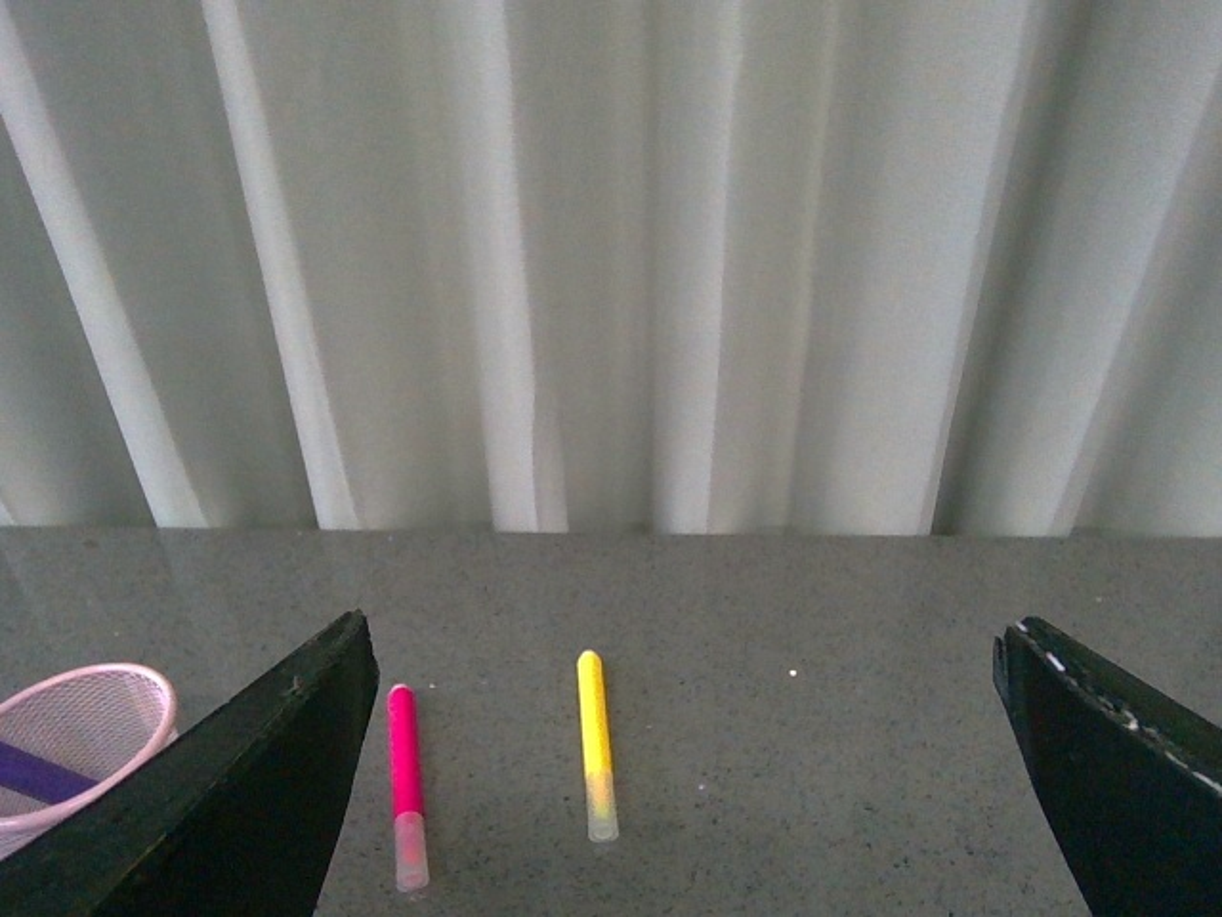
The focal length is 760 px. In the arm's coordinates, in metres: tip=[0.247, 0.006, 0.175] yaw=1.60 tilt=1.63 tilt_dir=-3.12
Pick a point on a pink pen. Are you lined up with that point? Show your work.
Pink pen: at (405, 780)
Spot straight below the gripper: below the image
Gap right in the image ≈ -0.130 m
Gap up in the image ≈ 0.218 m
Image right, in the arm's axes = (cos(yaw), sin(yaw)) = (cos(1.60), sin(1.60)) = (-0.029, 1.000)
Image up, in the arm's axes = (-sin(yaw), cos(yaw)) = (-1.000, -0.029)
Move = gap right × image right + gap up × image up = -0.130 × (-0.029, 1.000) + 0.218 × (-1.000, -0.029) = (-0.214, -0.136) m
Target = tip + move = (0.247, 0.006) + (-0.214, -0.136) = (0.033, -0.130) m
Distance to move = √((-0.214)² + (-0.136)²) = 0.254 m
Lined up (within 0.02 m)? 0.254 ≥ 0.02, so no
